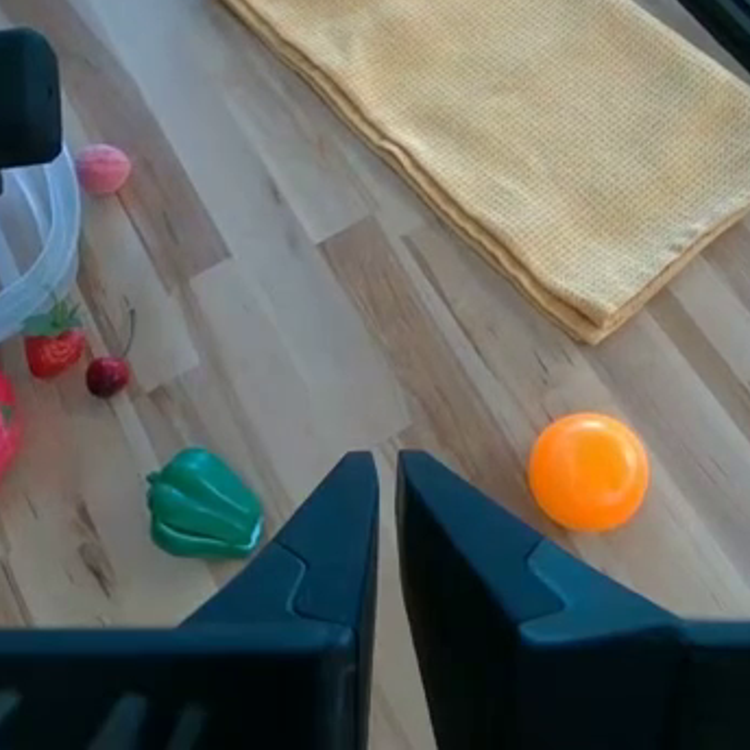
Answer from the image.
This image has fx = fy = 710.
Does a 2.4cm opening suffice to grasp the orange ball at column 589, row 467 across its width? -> No.
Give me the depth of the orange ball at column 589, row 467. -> It's roughly 0.331m from the lens.
